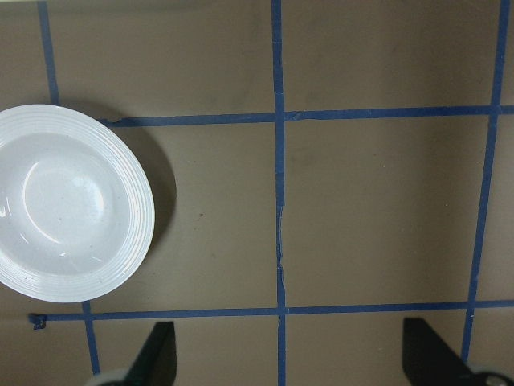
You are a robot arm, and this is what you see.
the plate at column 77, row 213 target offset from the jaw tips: 9 inches left, then 0 inches up, then 11 inches forward
